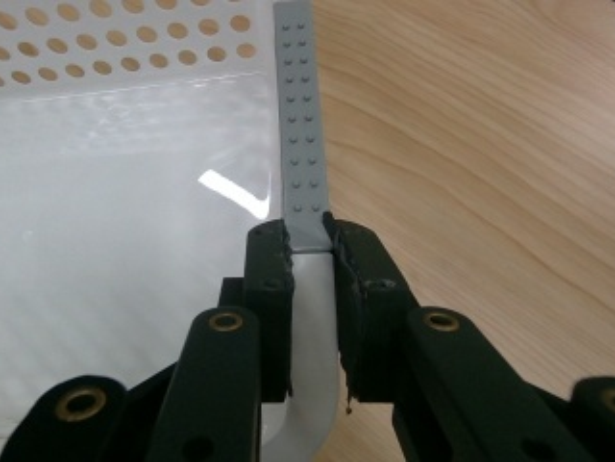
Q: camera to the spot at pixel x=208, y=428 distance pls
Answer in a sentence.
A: From the viewpoint of this photo, the spot at pixel x=208, y=428 is 1.9 inches away.
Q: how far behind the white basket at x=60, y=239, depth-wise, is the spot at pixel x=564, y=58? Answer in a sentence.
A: The front-to-back separation from the white basket at x=60, y=239 back to the spot at pixel x=564, y=58 is 1.3 inches.
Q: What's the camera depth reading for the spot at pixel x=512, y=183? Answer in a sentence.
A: Measured from the camera, the spot at pixel x=512, y=183 is 7.2 inches away.
